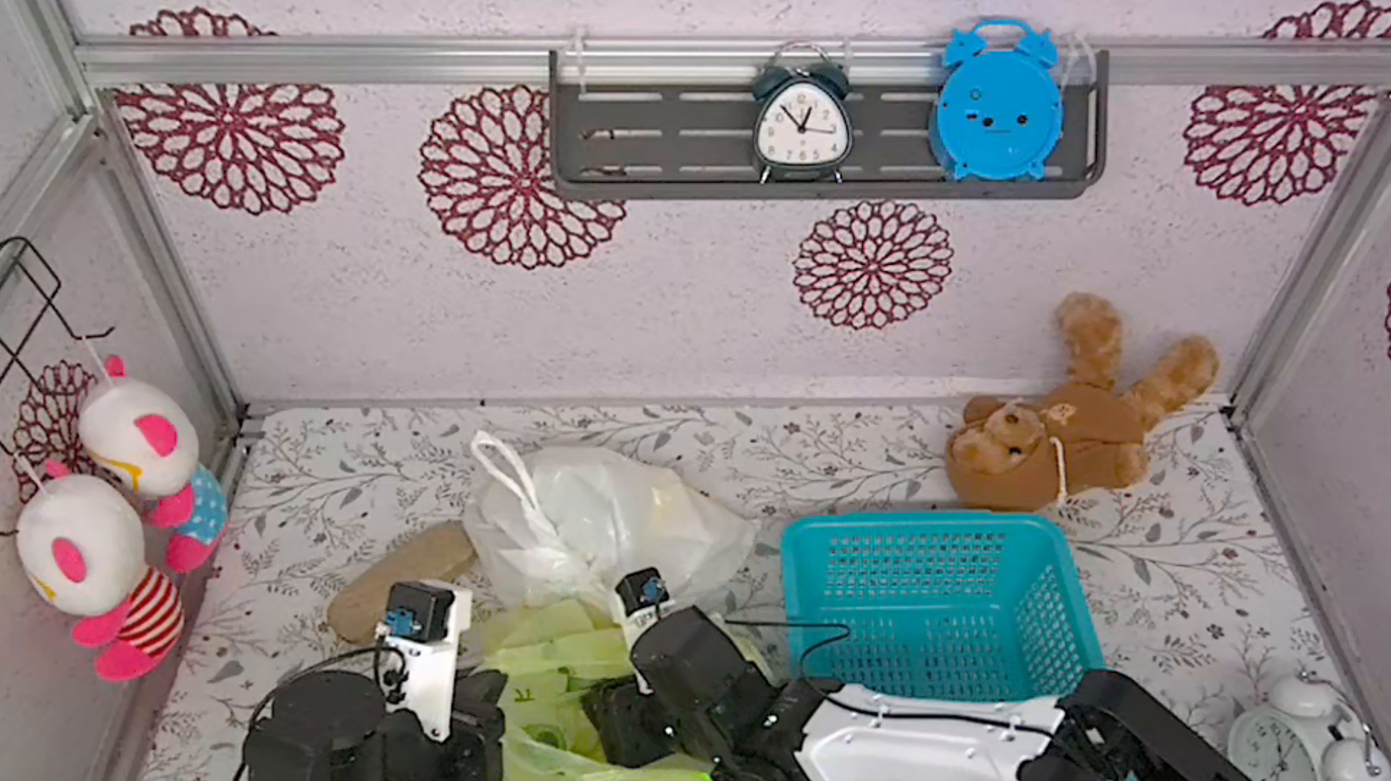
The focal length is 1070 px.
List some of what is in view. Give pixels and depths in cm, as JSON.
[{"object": "blue alarm clock", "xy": [998, 101], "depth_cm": 91.7}, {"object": "brown teddy bear", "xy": [1008, 458], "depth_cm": 107.5}, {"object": "dark green alarm clock", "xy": [802, 118], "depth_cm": 91.5}]
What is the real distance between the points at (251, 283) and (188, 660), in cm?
40.1
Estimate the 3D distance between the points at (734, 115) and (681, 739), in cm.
53.7
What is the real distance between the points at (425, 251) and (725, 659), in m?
0.620
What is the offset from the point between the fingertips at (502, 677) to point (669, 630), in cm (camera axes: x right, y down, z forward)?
11.6, -3.3, 0.0
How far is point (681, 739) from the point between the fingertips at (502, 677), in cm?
14.3
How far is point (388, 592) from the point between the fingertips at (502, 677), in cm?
14.5
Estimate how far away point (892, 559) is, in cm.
112.6
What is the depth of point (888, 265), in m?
1.154
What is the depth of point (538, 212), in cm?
109.0
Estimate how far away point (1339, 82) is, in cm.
98.8
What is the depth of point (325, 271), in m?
1.140
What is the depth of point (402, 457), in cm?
119.3
